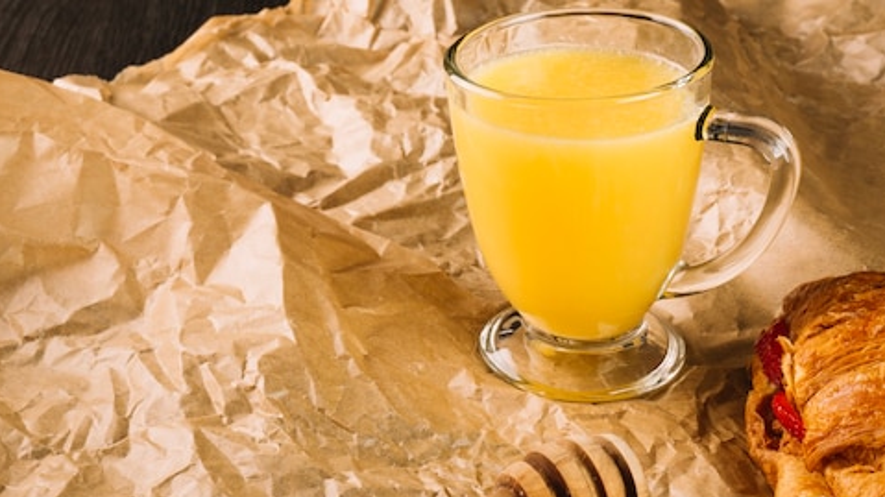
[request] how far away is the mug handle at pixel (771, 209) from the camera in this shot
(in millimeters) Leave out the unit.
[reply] 604
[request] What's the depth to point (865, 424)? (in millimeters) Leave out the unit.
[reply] 535
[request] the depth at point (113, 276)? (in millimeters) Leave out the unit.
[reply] 619
